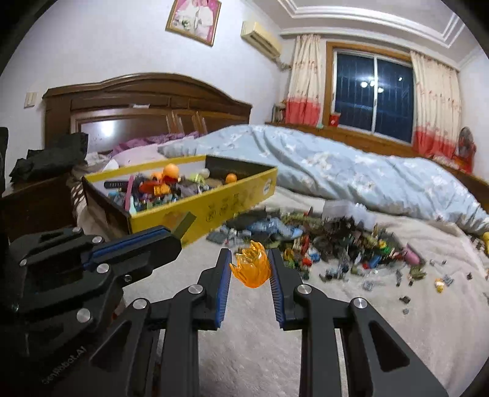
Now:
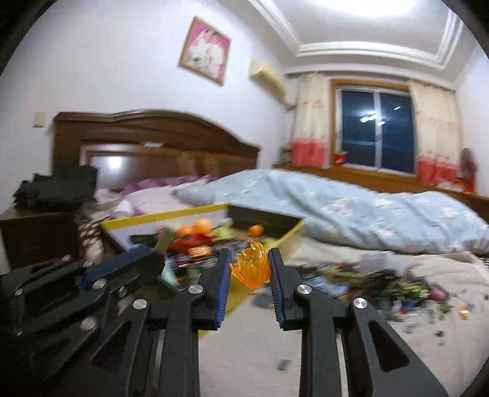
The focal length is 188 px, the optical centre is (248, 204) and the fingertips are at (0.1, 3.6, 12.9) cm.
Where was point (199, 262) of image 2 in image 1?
[159, 198]
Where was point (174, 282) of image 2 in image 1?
[134, 215]
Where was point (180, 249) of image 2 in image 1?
[146, 189]
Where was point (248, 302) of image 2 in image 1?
[204, 238]
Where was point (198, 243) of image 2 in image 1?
[162, 183]
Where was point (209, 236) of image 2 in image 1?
[176, 178]
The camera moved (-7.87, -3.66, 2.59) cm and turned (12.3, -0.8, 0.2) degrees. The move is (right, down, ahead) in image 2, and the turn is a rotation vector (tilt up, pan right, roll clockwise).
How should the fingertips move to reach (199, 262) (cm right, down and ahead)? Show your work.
In image 1: (159, 198)
Lens distortion: too large to triangulate
Depth by eye ≈ 28.2 cm
Right of the camera ≈ -7.9 cm
Down from the camera ≈ 9.3 cm
Offset = (right, down, depth) - fingertips = (-7.9, 9.3, 28.2) - (0.1, 3.6, 12.9) = (-8.0, 5.7, 15.3) cm
If I closed now, would that point be between the fingertips? no
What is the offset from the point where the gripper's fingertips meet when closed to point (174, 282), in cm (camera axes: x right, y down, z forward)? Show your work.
In image 1: (134, 215)
Lens distortion: too large to triangulate
Depth by eye ≈ 25.2 cm
Right of the camera ≈ -11.3 cm
Down from the camera ≈ 11.8 cm
Offset = (right, down, depth) - fingertips = (-11.3, 11.8, 25.2) - (0.1, 3.6, 12.9) = (-11.4, 8.2, 12.3) cm
If I closed now, would that point be between the fingertips? no
